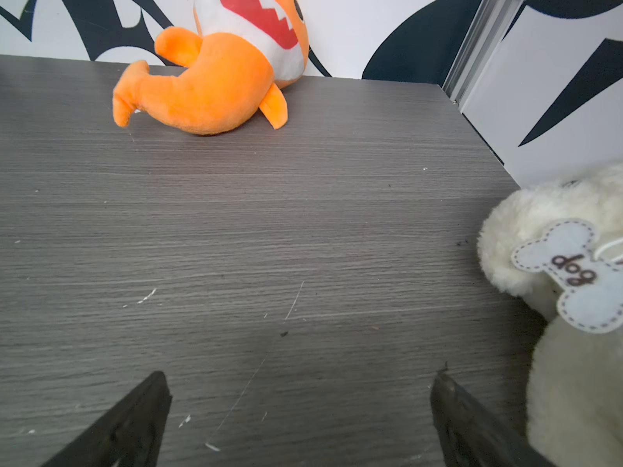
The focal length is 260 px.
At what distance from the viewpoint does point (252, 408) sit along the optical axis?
0.438 feet

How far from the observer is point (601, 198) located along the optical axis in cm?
13.7

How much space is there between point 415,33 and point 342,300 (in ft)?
1.273

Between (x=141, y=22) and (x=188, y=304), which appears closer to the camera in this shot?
(x=188, y=304)

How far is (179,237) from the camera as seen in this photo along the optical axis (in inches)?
7.51

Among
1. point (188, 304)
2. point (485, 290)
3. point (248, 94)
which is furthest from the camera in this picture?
point (248, 94)

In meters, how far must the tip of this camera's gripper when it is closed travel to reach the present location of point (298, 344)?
0.061

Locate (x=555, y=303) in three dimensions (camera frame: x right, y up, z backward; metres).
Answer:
(0.138, -0.037, -0.149)

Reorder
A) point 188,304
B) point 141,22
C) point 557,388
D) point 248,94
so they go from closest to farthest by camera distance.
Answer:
point 557,388 → point 188,304 → point 248,94 → point 141,22

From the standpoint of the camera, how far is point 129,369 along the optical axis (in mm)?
138

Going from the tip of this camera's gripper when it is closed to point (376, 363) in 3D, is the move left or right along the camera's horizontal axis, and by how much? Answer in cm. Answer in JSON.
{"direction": "right", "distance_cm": 3.9}

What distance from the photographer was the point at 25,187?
20.5 cm

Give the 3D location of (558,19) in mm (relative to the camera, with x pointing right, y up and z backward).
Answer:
(274, 221, -295)

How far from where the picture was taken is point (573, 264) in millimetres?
126

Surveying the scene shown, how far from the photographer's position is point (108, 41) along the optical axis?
0.342 m

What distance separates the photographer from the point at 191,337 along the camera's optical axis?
0.151 m

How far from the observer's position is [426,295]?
183 millimetres

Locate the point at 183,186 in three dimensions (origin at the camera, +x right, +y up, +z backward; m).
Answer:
(-0.109, 0.037, -0.222)

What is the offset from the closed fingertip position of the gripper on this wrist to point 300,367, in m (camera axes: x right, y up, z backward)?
(-0.006, -0.019, -0.052)

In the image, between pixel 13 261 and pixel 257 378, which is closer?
pixel 257 378

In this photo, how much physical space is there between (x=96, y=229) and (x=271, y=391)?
166 millimetres

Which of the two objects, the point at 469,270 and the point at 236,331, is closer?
the point at 236,331

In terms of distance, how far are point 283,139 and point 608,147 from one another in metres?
0.316

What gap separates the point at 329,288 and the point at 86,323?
147 millimetres

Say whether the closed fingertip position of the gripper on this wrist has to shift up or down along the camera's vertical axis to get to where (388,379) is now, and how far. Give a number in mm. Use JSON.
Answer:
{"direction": "down", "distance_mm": 26}

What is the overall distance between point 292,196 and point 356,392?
146 mm

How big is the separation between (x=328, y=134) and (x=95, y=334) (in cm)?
25.7
